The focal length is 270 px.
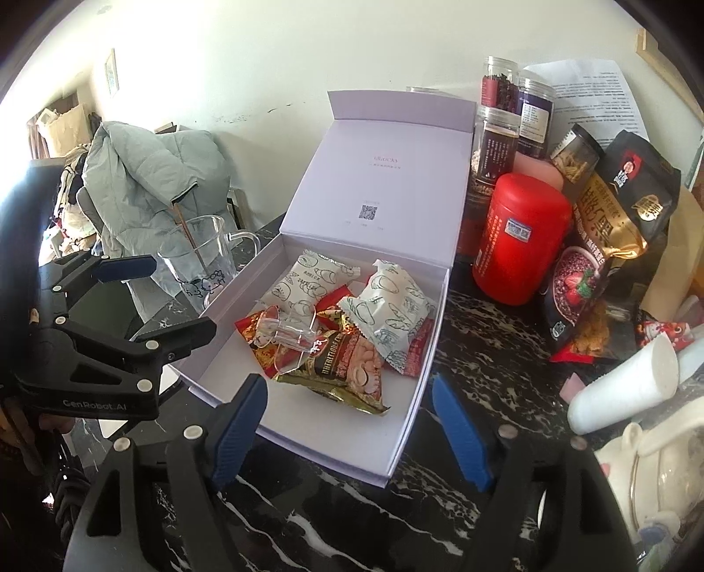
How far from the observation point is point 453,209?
0.949 feet

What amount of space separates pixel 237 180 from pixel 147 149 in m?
0.35

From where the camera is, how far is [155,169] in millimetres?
557

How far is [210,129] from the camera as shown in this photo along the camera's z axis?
27.76 inches

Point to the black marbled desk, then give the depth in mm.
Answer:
(493,374), 253 mm

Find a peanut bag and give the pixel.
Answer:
[352,370]

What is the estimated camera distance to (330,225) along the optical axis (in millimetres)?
323

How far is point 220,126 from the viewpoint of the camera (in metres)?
0.68

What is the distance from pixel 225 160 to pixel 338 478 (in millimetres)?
918

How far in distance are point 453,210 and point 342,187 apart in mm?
145

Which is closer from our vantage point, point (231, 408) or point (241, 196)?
point (231, 408)

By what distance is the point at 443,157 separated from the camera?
1.008ft

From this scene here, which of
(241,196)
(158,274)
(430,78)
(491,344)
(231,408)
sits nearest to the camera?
(231,408)

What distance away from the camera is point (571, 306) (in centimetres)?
22.6

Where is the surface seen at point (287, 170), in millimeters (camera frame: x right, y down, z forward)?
(-175, -374, 677)

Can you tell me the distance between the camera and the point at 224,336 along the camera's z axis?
0.29 m

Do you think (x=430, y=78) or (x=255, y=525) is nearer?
(x=255, y=525)

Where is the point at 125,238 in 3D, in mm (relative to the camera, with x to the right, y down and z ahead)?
(-612, -181, 533)

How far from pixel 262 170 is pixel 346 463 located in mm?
811
